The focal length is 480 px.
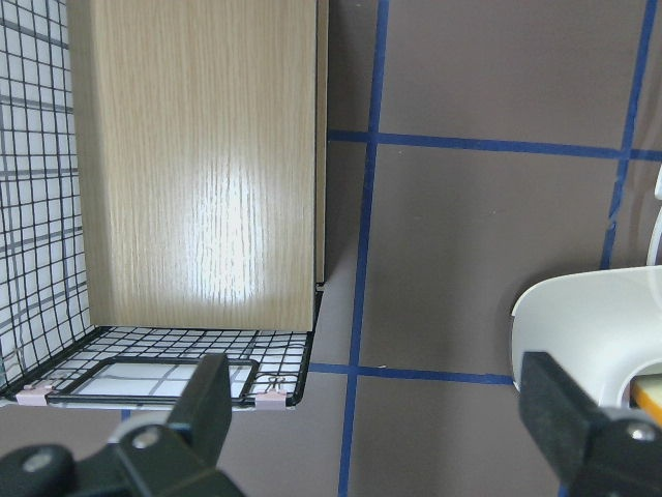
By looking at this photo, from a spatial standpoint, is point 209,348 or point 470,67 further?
point 470,67

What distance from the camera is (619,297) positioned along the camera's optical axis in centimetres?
47.0

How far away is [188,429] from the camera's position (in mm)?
111

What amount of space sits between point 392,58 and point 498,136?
0.126 m

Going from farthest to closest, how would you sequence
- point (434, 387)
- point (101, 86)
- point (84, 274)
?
1. point (434, 387)
2. point (84, 274)
3. point (101, 86)

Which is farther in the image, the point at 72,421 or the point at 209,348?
the point at 72,421

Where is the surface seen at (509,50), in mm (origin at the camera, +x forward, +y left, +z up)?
(452, -164, 187)

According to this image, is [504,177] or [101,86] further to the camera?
[504,177]

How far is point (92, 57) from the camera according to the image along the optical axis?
15.41 inches

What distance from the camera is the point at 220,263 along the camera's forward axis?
41.3 cm

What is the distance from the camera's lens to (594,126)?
0.458m

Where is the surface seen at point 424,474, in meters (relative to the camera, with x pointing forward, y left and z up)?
(0.504, -0.094, -0.239)

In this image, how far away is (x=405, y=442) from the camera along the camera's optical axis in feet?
1.640

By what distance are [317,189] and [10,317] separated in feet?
0.867

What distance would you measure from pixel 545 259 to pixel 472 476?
240 mm

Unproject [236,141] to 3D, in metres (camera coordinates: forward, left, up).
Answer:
(0.400, 0.083, 0.089)

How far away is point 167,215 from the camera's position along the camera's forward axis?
0.406 metres

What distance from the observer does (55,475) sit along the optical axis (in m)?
0.095

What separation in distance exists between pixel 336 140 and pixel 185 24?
162 millimetres

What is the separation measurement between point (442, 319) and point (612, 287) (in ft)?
0.554

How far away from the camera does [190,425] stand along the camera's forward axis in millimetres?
112

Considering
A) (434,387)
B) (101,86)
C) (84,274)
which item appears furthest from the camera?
(434,387)

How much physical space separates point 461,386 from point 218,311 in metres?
0.258
